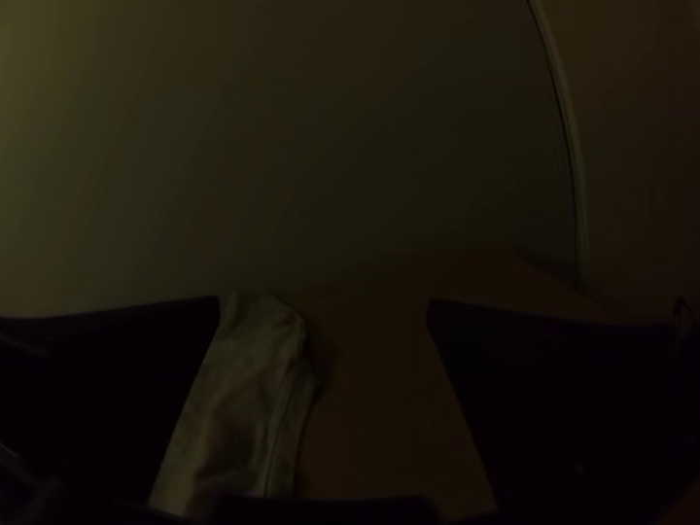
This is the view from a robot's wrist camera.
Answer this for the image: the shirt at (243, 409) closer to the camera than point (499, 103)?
Yes.
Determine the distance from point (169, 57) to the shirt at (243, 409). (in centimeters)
58.5
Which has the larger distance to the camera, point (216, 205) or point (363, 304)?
point (216, 205)
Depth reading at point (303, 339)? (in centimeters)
38.8
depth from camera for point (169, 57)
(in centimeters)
45.8
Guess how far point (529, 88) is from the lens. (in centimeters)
52.9
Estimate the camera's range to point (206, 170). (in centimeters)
53.4
